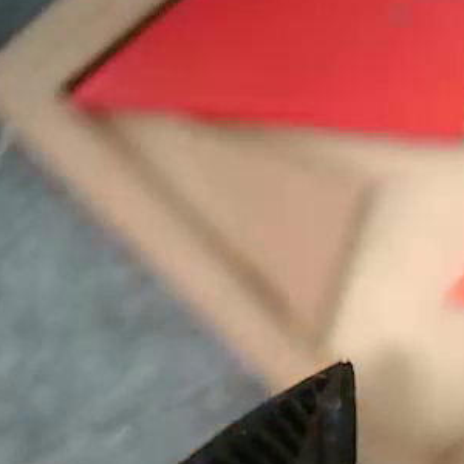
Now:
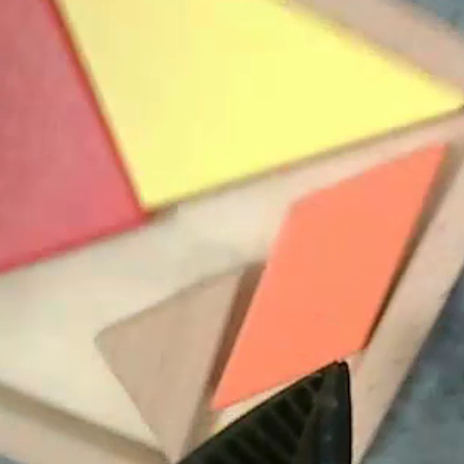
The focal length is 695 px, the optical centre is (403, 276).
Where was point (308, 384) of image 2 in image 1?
on the gripper
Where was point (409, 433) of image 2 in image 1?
out of view
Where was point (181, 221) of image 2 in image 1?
out of view
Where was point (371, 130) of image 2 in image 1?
out of view
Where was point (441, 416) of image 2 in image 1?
out of view
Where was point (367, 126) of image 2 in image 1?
out of view
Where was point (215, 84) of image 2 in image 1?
out of view
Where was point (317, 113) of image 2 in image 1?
out of view
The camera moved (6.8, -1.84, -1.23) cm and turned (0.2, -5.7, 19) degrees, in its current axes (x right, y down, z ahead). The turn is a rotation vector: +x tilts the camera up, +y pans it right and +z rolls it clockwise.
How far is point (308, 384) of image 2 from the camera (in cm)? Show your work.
In image 1: it moves with the camera, so can't triangulate
Depth ≈ 11.7 cm
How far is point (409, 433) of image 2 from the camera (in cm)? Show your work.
In image 1: out of view, so can't triangulate
Depth ≈ 16.3 cm
